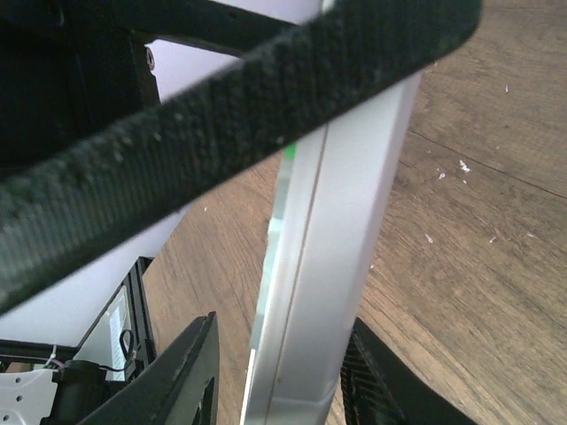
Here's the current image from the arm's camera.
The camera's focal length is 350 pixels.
How far from the camera would you say pixel (47, 21) is?
[a] 3.8 centimeters
[b] 8.1 centimeters
[b] 8.1 centimeters
What is the depth value of pixel (27, 161)?
[a] 61.1 centimeters
[b] 8.0 centimeters
[c] 15.7 centimeters
[d] 31.0 centimeters
[b] 8.0 centimeters
Camera-to-pixel (535, 74) range?
[a] 258.3 centimeters
[b] 59.9 centimeters
[c] 124.4 centimeters
[d] 28.8 centimeters
[d] 28.8 centimeters
How far into the scene is pixel (508, 268), counting from the camera?
[a] 39.8 centimeters
[b] 25.0 centimeters
[b] 25.0 centimeters
what is distance of pixel (427, 243) to the camera
[a] 116.9 centimeters
[b] 30.0 centimeters
[c] 15.2 centimeters
[d] 59.2 centimeters
[b] 30.0 centimeters
How much more distant than pixel (489, 405) is pixel (169, 278)?
[a] 113.4 centimeters
[b] 65.1 centimeters
[c] 37.3 centimeters
[c] 37.3 centimeters
Estimate, in the real 3D scene, the distance from pixel (47, 21) to pixel (27, 161).
[a] 1.7 centimeters
[b] 3.4 centimeters
[c] 13.5 centimeters
[d] 6.8 centimeters
[b] 3.4 centimeters
